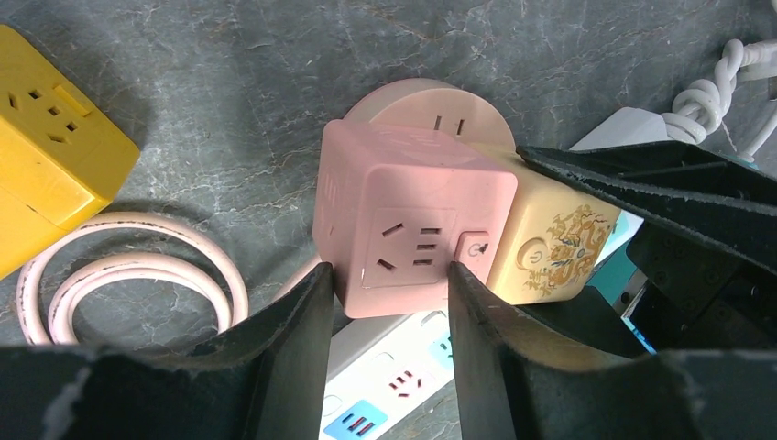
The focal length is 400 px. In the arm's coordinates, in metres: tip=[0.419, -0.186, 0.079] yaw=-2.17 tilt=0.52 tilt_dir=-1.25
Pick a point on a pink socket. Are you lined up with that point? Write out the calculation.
Pink socket: at (403, 220)
Going straight down, the gripper lands at: (389, 270)
Error right in the image: about 0.002 m
Error up in the image: about 0.026 m
Image right, in the arm's axes = (cos(yaw), sin(yaw)) = (cos(-2.17), sin(-2.17)) = (-0.564, -0.826)
Image up, in the arm's axes = (-sin(yaw), cos(yaw)) = (0.826, -0.564)
Move = error right * image right + error up * image up = 0.002 * (-0.564, -0.826) + 0.026 * (0.826, -0.564) = (0.020, -0.016) m
Target = tip + move = (0.419, -0.186) + (0.020, -0.016) = (0.439, -0.202) m
Distance to move = sqrt(0.020^2 + (-0.016)^2) = 0.026 m
Lined up (within 0.02 m)? 0.026 >= 0.02, so no
